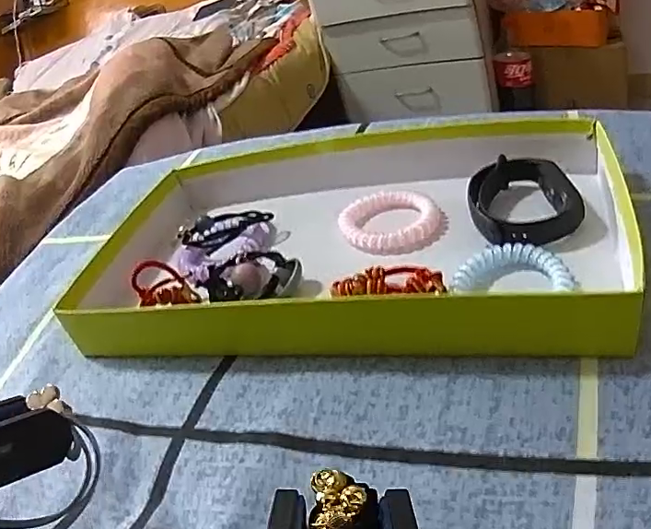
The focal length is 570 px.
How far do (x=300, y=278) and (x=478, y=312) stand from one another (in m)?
0.108

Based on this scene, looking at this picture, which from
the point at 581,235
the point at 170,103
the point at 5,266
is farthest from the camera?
the point at 170,103

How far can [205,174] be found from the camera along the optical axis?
376 millimetres

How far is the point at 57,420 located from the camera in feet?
0.518

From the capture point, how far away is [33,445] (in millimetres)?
148

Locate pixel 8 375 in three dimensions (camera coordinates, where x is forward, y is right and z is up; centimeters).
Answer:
(29.5, -18.9, -5.9)

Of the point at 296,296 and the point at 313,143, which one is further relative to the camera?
the point at 313,143

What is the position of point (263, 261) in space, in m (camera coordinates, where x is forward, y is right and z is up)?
(0.293, -0.032, 0.002)

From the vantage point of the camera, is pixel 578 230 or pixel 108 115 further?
pixel 108 115

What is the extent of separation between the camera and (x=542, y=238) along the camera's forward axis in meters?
0.247

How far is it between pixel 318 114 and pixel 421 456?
1.360m

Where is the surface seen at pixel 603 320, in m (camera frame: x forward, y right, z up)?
(0.181, 0.097, -0.017)

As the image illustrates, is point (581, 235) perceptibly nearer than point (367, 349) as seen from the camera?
No

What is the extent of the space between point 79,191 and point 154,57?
0.439m

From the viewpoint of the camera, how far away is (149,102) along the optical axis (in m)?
0.870

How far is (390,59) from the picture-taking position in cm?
132.4

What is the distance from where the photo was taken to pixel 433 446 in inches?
7.15

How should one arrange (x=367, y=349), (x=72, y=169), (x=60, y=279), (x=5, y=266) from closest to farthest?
(x=367, y=349), (x=60, y=279), (x=5, y=266), (x=72, y=169)

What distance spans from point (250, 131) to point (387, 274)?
3.095 feet

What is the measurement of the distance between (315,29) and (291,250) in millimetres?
1206

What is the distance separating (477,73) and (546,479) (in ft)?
4.206

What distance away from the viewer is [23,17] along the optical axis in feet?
6.351

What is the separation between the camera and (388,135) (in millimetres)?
326
